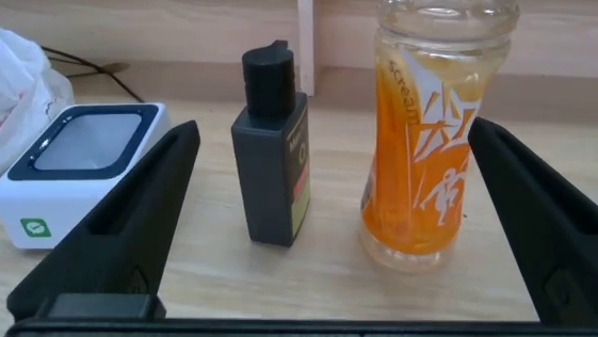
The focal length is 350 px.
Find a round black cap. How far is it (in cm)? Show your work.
Pixel: (265, 61)
Edges: (266, 47), (272, 117)
Size in the image = √((272 - 266)² + (117 - 47)²) = 70 px
Physical size ≈ 4.3 cm
Distance = focal length × physical size / size in the image = 350 × 4.3 / 70 = 21.5 cm
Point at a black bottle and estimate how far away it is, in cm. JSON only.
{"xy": [271, 124], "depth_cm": 21.7}
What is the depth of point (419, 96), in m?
0.169
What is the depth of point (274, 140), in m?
0.213
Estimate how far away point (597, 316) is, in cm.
6.6
